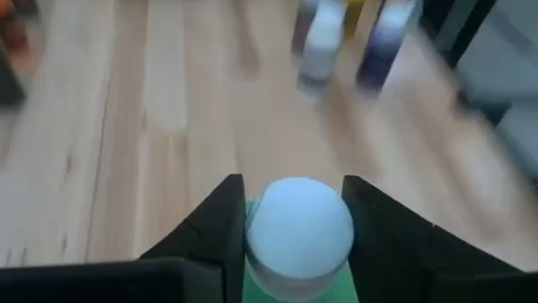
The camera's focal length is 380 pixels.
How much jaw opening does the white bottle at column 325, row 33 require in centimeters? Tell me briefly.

The estimated width of the white bottle at column 325, row 33 is 3 centimeters.

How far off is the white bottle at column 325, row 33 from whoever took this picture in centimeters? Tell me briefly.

The white bottle at column 325, row 33 is at a depth of 36 centimeters.

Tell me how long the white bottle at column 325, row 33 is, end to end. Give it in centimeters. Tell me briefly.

The length of the white bottle at column 325, row 33 is about 9 centimeters.

